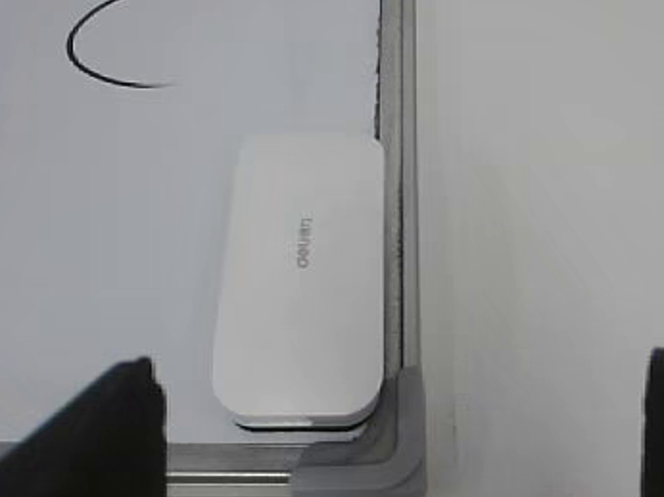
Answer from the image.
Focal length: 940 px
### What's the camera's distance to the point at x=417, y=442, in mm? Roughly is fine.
335

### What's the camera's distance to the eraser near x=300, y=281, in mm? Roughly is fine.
360

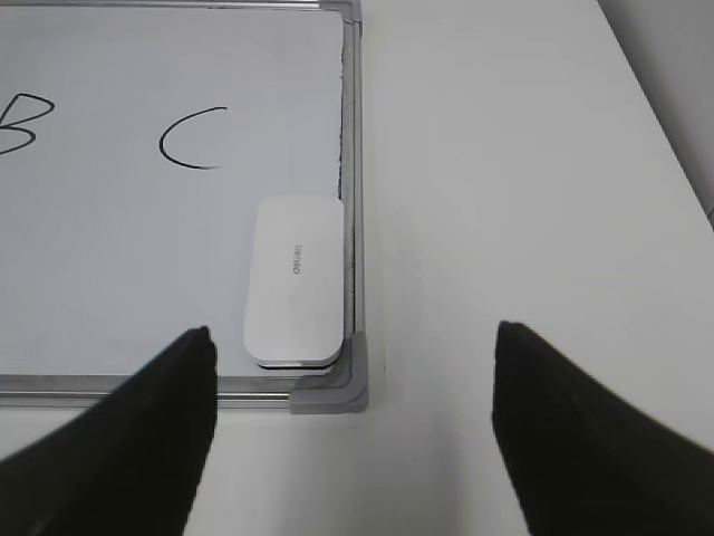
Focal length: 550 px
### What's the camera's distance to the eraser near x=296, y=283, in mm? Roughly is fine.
355

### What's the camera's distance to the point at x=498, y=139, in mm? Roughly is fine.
484

